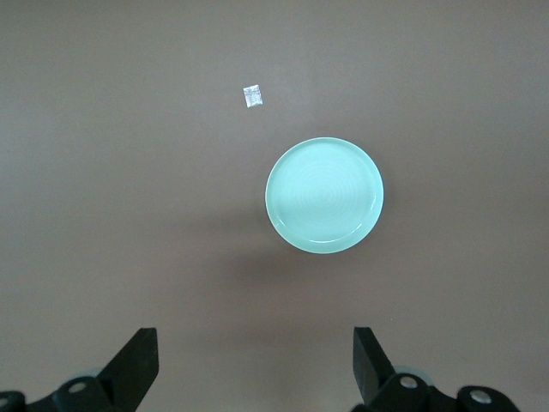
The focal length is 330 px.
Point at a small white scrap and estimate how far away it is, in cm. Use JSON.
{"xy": [252, 93], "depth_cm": 50.4}
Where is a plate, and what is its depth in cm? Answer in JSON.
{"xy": [324, 184], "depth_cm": 53.0}
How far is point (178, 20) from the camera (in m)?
0.484
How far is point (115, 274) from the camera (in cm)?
57.0
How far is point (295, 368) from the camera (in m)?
0.602
